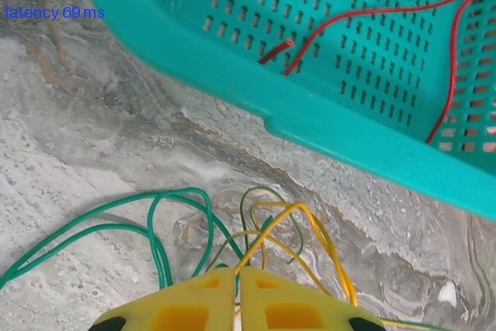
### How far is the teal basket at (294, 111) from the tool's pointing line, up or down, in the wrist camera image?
0.045 metres up

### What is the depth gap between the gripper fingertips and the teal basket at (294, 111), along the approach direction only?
0.021 metres

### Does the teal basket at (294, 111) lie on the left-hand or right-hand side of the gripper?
right

